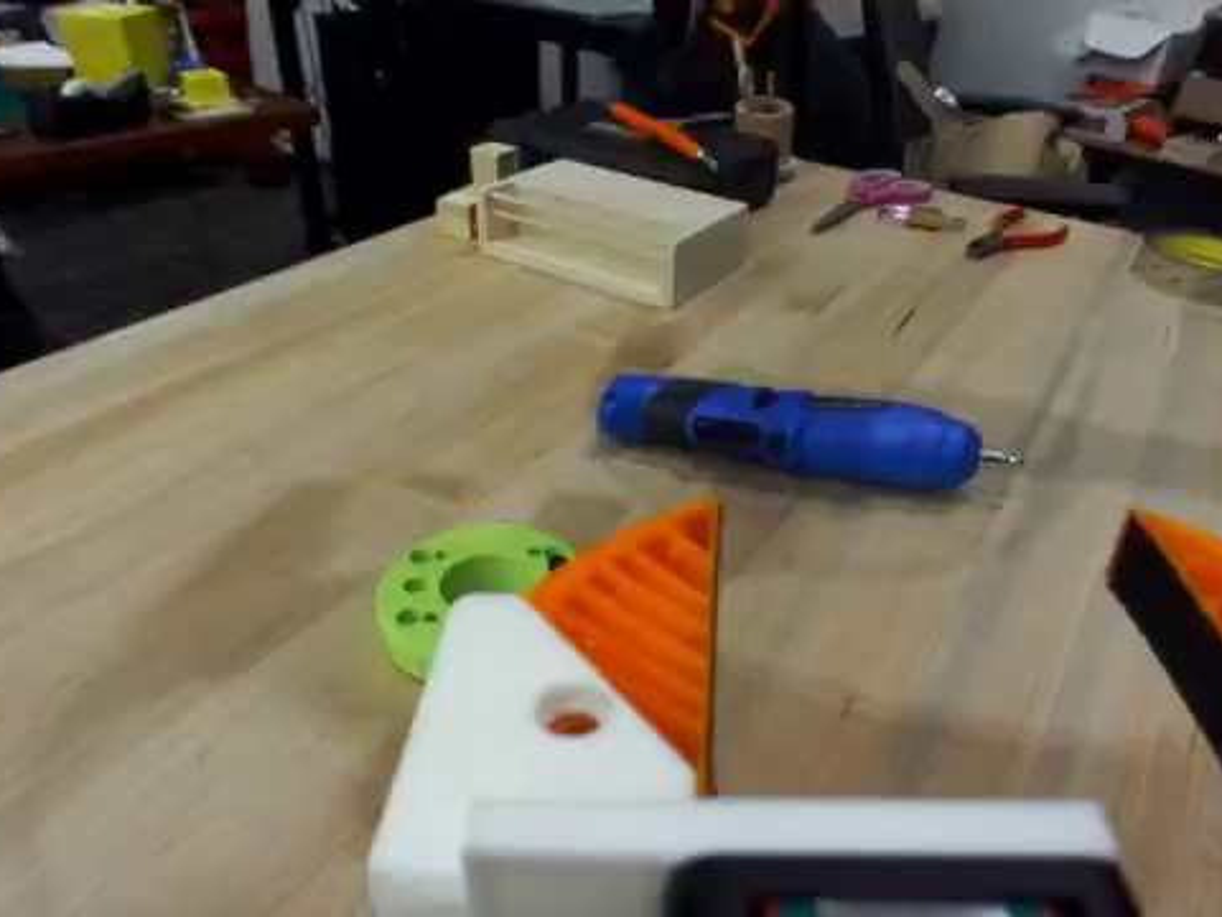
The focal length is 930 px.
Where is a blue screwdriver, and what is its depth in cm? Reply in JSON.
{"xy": [864, 441], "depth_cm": 47.7}
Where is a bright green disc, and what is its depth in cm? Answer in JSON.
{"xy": [474, 559], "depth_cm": 40.5}
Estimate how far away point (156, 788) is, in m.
0.322
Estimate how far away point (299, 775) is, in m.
0.330
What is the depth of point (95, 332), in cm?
222.8
